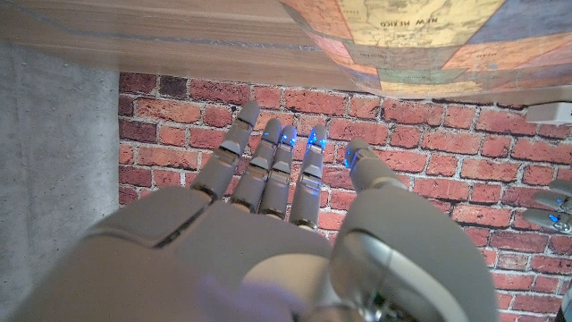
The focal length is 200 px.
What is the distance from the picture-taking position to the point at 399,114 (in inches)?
23.51

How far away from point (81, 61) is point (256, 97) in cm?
45.7

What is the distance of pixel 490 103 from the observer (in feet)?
1.932

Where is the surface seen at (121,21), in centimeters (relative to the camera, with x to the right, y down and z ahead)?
(-25.2, -20.5, 29.9)

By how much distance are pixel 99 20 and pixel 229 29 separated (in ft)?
0.656

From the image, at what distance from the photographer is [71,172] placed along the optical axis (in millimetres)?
575

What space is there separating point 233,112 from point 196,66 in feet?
0.502

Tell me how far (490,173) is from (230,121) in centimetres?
82.3

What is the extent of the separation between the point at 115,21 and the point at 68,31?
0.143 metres

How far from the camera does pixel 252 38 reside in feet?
1.041

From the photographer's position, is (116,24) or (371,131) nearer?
(116,24)

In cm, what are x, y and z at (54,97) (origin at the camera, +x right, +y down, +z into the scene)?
(-61.2, -17.1, 51.9)

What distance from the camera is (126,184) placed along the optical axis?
652mm

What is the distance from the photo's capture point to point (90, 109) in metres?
0.604

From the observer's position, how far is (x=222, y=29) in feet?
0.974

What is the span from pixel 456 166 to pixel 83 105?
113.8 centimetres

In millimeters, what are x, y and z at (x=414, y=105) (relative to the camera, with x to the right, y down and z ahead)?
(372, -172, 593)

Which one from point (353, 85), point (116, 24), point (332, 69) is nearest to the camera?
point (116, 24)

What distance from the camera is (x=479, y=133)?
602 mm

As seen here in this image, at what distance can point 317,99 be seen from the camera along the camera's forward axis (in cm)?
59.5

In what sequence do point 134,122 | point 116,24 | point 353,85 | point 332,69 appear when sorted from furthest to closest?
point 134,122
point 353,85
point 332,69
point 116,24

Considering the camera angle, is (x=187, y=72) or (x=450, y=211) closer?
(x=187, y=72)

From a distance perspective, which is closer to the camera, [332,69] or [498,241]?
[332,69]
